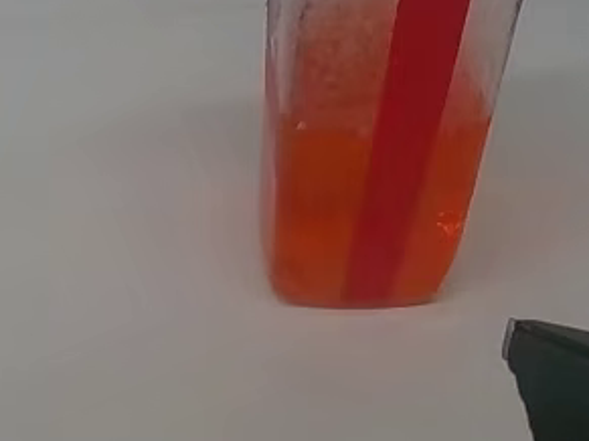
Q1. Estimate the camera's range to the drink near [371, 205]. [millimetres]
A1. 176 millimetres from the camera.

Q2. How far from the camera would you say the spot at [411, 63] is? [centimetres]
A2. 15.9 centimetres from the camera.

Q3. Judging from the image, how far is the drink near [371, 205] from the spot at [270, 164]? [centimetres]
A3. It comes to 2.3 centimetres.

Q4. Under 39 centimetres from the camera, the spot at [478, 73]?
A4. yep

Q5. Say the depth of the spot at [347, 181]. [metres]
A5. The camera is 0.173 metres from the spot at [347, 181].

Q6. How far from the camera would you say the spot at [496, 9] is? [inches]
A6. About 6.1 inches from the camera.

